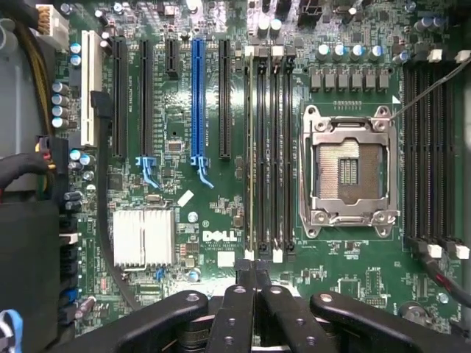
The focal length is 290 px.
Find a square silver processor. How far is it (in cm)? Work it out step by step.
Position in the image: (349, 152)
Endpoints: (348, 116), (349, 226)
Apparent size = √((349 − 348)² + (226 − 116)²) = 110 px
Actual size ≈ 8.4 cm
Depth = focal length × actual size ÷ apparent size = 290 × 8.4 ÷ 110 = 22.1 cm
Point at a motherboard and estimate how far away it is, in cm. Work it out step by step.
Position in the image: (260, 143)
Endpoints: (69, 167), (462, 165)
Apparent size = √((462 − 69)² + (167 − 165)²) = 393 px
Actual size ≈ 30.3 cm
Depth = focal length × actual size ÷ apparent size = 290 × 30.3 ÷ 393 = 22.4 cm
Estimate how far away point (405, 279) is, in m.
0.226
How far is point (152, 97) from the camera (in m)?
0.227
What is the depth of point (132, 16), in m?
0.228
